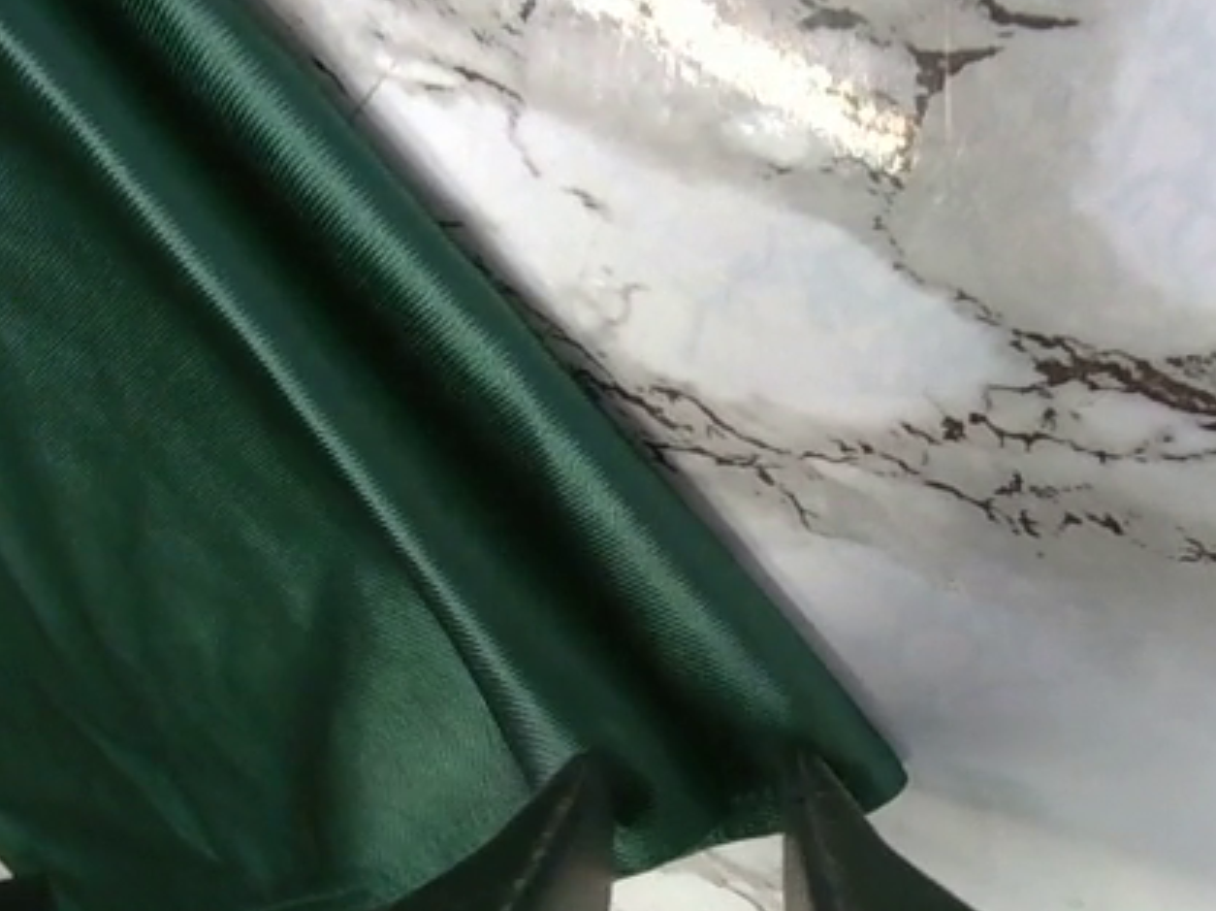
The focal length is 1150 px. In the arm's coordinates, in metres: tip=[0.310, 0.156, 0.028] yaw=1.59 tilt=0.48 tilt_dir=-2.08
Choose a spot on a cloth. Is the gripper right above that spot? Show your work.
Cloth: at (231, 557)
Going straight down, the gripper lands at: (710, 756)
Offset right in the image: about -0.085 m
Offset up in the image: about 0.009 m
Image right, in the arm's axes = (cos(yaw), sin(yaw)) = (cos(1.59), sin(1.59)) = (-0.019, 1.000)
Image up, in the arm's axes = (-sin(yaw), cos(yaw)) = (-1.000, -0.019)
Move = offset right * image right + offset up * image up = -0.085 * (-0.019, 1.000) + 0.009 * (-1.000, -0.019) = (-0.007, -0.085) m
Goal = tip + move = (0.310, 0.156) + (-0.007, -0.085) = (0.303, 0.071) m
Distance to move = sqrt((-0.007)^2 + (-0.085)^2) = 0.085 m
Lined up (within 0.02 m)? 0.085 >= 0.02, so no
